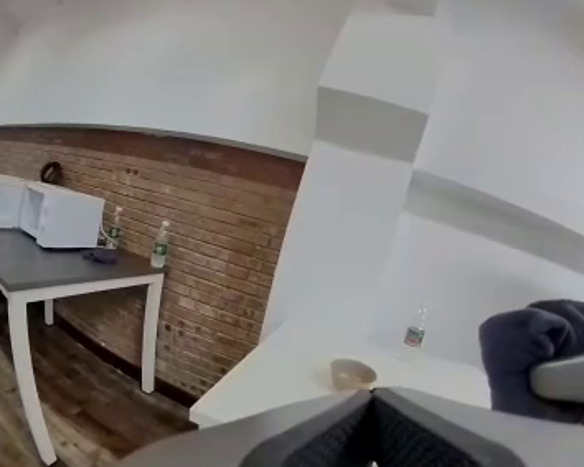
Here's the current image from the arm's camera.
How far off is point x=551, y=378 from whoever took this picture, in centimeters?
Point x=551, y=378 sits about 7.3 cm away.
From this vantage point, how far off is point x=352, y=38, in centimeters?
It's 80.1 cm away.
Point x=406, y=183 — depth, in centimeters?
I'd say 83.9 cm.
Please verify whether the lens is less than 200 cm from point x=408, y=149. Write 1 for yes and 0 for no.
1
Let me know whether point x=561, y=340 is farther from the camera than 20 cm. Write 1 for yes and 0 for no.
0
